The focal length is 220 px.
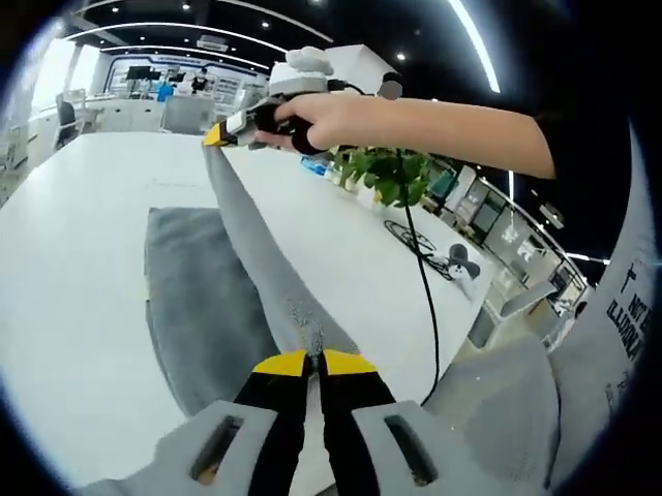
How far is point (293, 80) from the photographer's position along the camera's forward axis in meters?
0.18

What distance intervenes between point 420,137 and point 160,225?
1.216 feet

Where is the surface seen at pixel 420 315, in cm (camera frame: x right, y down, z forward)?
(19.1, 12.6, 39.1)

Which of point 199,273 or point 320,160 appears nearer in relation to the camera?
point 199,273

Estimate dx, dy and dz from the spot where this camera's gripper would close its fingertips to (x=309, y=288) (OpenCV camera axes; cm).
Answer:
(-1.9, 0.4, 20.1)

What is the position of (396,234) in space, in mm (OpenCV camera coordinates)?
(247, -62, 714)

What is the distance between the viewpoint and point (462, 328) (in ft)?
1.39

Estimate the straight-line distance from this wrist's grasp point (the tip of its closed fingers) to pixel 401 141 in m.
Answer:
0.17

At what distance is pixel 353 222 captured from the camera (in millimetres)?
628

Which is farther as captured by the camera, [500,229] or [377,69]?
[500,229]

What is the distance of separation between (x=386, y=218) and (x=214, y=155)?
27.92 inches

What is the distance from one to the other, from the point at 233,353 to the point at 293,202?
44.8 centimetres

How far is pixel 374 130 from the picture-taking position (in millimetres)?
166

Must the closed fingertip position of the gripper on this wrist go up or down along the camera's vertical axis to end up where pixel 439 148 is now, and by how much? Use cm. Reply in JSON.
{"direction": "up", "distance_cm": 14.1}

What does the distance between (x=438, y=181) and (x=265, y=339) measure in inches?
78.23

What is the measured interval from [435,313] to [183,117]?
2.53 meters

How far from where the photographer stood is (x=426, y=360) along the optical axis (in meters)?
0.30

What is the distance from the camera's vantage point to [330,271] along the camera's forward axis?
15.23 inches

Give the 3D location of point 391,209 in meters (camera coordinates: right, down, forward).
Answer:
(0.330, -0.210, 1.021)

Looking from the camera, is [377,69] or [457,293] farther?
[377,69]

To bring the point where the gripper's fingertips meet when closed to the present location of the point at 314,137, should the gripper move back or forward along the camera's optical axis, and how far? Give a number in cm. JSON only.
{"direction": "forward", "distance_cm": 7.0}

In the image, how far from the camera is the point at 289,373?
8.2 centimetres

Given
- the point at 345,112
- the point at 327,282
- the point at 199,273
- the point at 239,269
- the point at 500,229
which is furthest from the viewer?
the point at 500,229

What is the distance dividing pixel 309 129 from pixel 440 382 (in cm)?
38.9

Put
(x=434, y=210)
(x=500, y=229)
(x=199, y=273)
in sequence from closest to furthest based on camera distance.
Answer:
(x=199, y=273) < (x=434, y=210) < (x=500, y=229)

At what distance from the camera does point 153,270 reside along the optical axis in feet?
0.71

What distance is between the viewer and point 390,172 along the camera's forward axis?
70.2 centimetres
